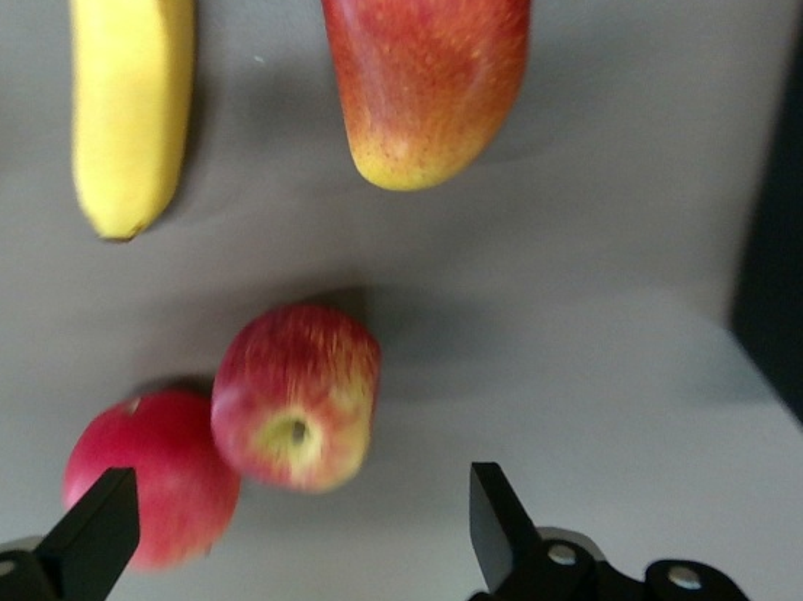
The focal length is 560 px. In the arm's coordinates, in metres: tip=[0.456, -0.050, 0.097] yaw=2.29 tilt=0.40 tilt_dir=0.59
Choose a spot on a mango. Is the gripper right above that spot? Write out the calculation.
Mango: at (426, 41)
Spot straight below the gripper: (321, 370)
Gap right in the picture ~ 0.034 m
Gap up in the picture ~ 0.113 m
Picture right, in the arm's axes = (cos(yaw), sin(yaw)) = (cos(2.29), sin(2.29)) = (-0.659, 0.752)
Picture up, in the arm's axes = (-sin(yaw), cos(yaw)) = (-0.752, -0.659)
Move = gap right * picture right + gap up * picture up = 0.034 * (-0.659, 0.752) + 0.113 * (-0.752, -0.659) = (-0.107, -0.049) m
Target = tip + move = (0.456, -0.050) + (-0.107, -0.049) = (0.349, -0.099) m
Distance to move = sqrt((-0.107)**2 + (-0.049)**2) = 0.118 m
Lined up (within 0.02 m)? 0.118 >= 0.02, so no
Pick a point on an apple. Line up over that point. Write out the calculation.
Apple: at (296, 397)
Spot straight below the gripper: (321, 370)
Gap right in the picture ~ -0.008 m
Gap up in the picture ~ -0.006 m
Picture right, in the arm's axes = (cos(yaw), sin(yaw)) = (cos(2.29), sin(2.29)) = (-0.659, 0.752)
Picture up, in the arm's axes = (-sin(yaw), cos(yaw)) = (-0.752, -0.659)
Move = gap right * picture right + gap up * picture up = -0.008 * (-0.659, 0.752) + (-0.006) * (-0.752, -0.659) = (0.010, -0.002) m
Target = tip + move = (0.456, -0.050) + (0.010, -0.002) = (0.466, -0.052) m
Distance to move = sqrt(0.010**2 + (-0.002)**2) = 0.010 m
Lined up before moving (within 0.02 m)? 0.010 < 0.02, so yes
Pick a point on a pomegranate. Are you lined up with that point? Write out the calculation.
Pomegranate: at (157, 478)
Spot straight below the gripper: (321, 370)
Gap right in the picture ~ -0.069 m
Gap up in the picture ~ -0.053 m
Picture right, in the arm's axes = (cos(yaw), sin(yaw)) = (cos(2.29), sin(2.29)) = (-0.659, 0.752)
Picture up, in the arm's axes = (-sin(yaw), cos(yaw)) = (-0.752, -0.659)
Move = gap right * picture right + gap up * picture up = -0.069 * (-0.659, 0.752) + (-0.053) * (-0.752, -0.659) = (0.085, -0.017) m
Target = tip + move = (0.456, -0.050) + (0.085, -0.017) = (0.541, -0.067) m
Distance to move = sqrt(0.085**2 + (-0.017)**2) = 0.087 m
Lined up (within 0.02 m)? 0.087 >= 0.02, so no
